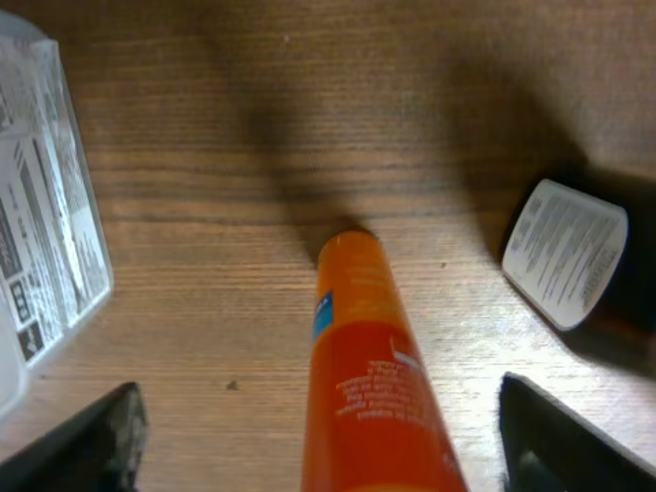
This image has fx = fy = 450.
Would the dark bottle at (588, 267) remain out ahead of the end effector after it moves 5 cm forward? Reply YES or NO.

NO.

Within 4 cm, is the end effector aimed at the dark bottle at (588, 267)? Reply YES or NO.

NO.

